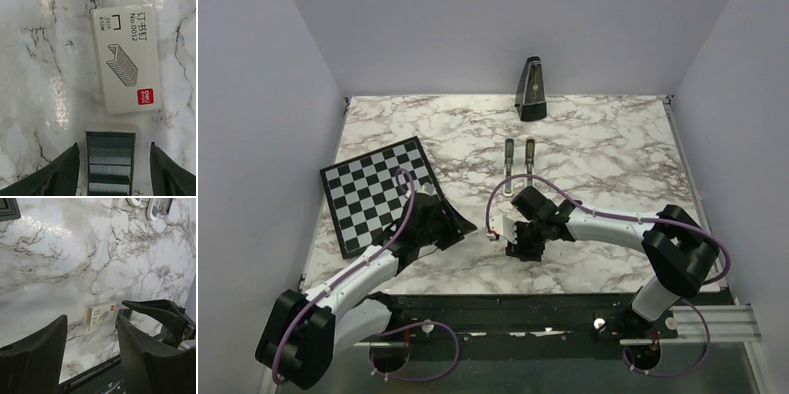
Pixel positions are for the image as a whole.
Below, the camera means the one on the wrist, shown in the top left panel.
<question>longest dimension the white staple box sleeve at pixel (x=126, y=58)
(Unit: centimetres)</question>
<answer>5.3</answer>
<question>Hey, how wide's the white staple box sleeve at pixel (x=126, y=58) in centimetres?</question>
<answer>3.0</answer>
